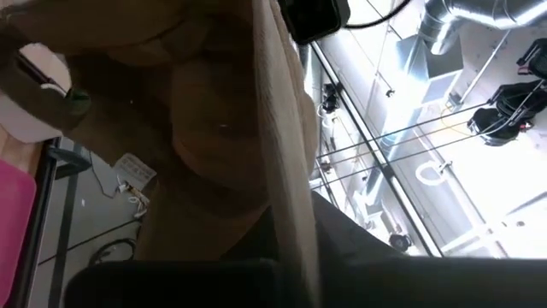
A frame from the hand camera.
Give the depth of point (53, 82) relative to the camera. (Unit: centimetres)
60.8 centimetres.
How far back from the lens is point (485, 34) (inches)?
96.3 inches.
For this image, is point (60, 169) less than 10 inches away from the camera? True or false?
False.
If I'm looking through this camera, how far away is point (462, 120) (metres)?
2.760 metres.
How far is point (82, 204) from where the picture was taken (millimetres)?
1810 millimetres.
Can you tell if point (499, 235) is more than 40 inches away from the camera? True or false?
True.
